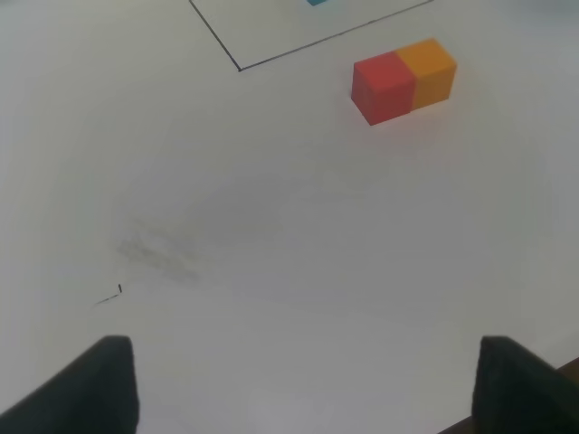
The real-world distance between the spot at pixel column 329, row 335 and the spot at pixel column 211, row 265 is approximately 10.0 centimeters.
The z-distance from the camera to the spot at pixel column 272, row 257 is 39.9 centimeters.
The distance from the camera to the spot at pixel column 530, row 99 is 47.6 centimeters.
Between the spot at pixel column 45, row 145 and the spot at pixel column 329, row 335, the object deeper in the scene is the spot at pixel column 45, row 145.
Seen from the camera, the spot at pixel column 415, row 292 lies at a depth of 37.6 centimeters.
